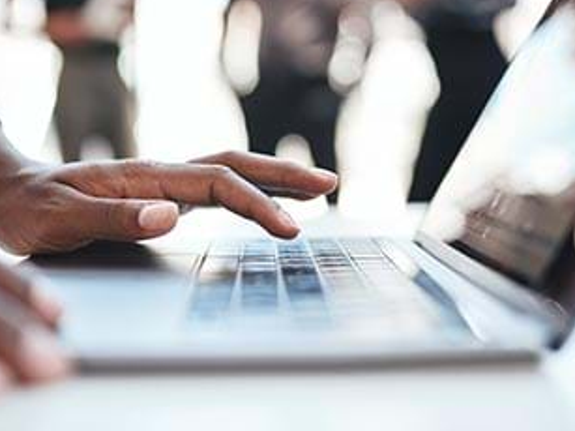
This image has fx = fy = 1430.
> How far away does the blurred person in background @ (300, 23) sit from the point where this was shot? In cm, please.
about 487.0 cm
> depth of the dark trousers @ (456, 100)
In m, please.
about 4.175 m
